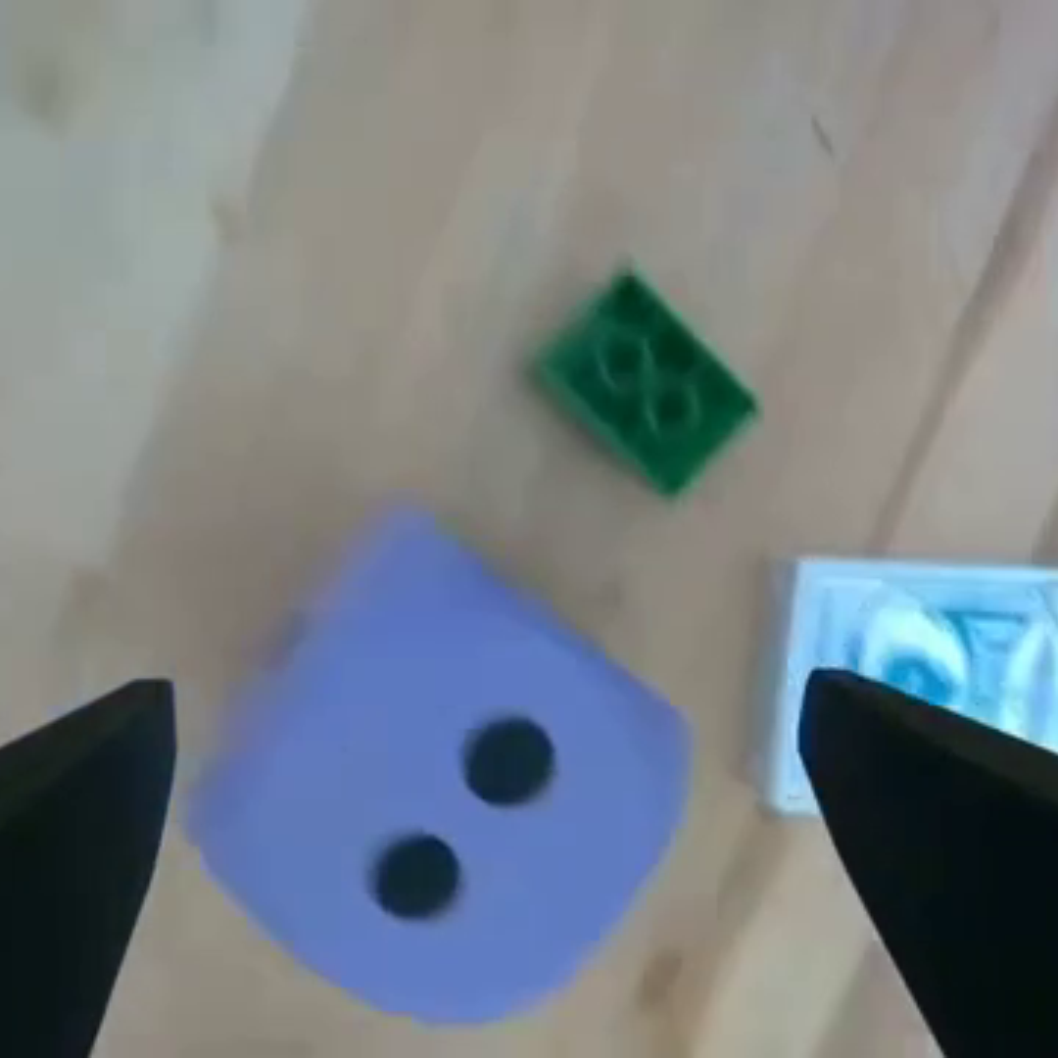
The width of the purple die is 0.083 m.
In the depth comparison of the counter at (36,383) and the purple die, the closer one is the purple die.
